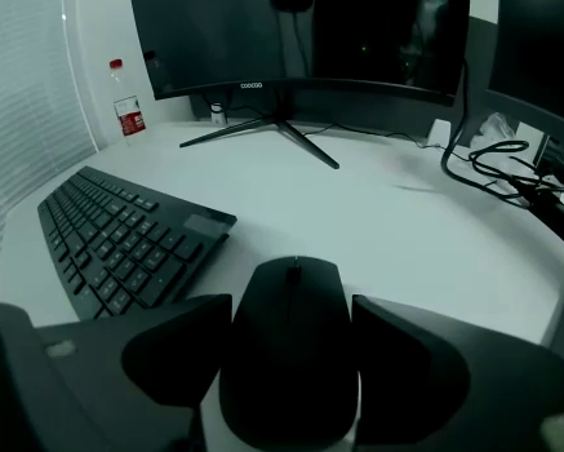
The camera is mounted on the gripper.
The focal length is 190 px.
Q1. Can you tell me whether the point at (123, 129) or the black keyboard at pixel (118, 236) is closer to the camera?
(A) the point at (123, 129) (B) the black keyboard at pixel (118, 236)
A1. B

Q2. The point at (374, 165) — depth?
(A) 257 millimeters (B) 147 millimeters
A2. A

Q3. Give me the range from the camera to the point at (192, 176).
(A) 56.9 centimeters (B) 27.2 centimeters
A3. B

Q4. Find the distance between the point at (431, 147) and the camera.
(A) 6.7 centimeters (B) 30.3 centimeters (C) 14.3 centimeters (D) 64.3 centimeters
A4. B

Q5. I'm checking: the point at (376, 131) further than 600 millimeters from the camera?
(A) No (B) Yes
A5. A

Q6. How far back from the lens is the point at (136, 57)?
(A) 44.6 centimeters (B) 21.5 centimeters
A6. A

